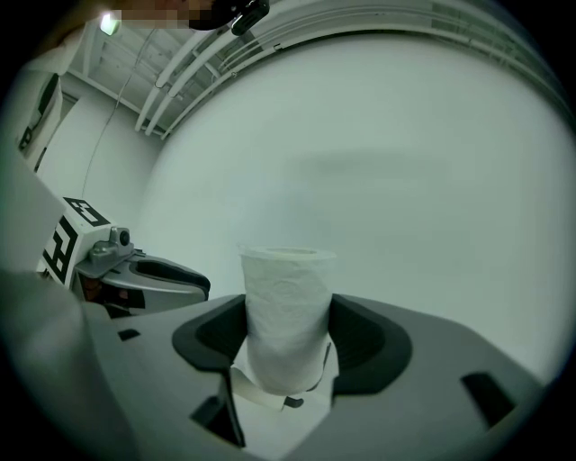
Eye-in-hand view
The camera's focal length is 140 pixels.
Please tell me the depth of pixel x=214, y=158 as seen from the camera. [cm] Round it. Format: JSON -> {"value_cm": 44}
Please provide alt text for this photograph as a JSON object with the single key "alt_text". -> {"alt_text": "Wide-angle view of a gripper with black pads holding a white cylindrical object before a pale wall, with black-and-white markers at the left."}
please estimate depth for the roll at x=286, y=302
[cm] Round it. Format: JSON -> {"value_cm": 7}
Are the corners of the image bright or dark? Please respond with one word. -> Dark
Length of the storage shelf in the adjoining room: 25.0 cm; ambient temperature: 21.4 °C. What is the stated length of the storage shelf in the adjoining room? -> 25.0 cm
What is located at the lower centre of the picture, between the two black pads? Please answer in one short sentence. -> It is a white, roughly cylindrical object that resembles a roll of paper.
